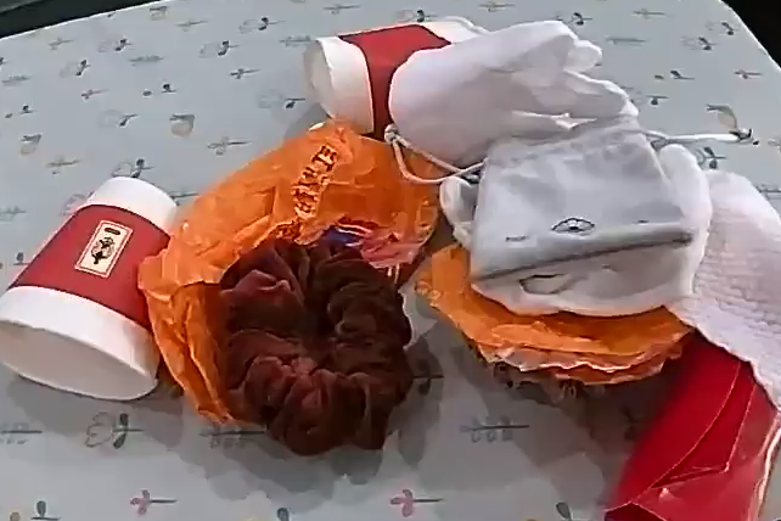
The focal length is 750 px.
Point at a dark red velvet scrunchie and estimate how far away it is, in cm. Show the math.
Location: (314, 329)
Edges: (225, 350), (410, 340)
Span in pixels = √((410 - 225)² + (350 - 340)²) = 185 px
Physical span ≈ 6.6 cm
Distance = focal length × physical span / span in pixels = 750 × 6.6 / 185 = 26.8 cm
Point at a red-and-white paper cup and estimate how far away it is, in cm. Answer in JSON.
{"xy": [71, 323], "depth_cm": 25.7}
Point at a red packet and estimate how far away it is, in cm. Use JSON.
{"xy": [700, 466], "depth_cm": 23.6}
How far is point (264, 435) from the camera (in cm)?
27.2
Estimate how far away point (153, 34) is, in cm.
43.7
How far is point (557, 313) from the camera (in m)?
0.25
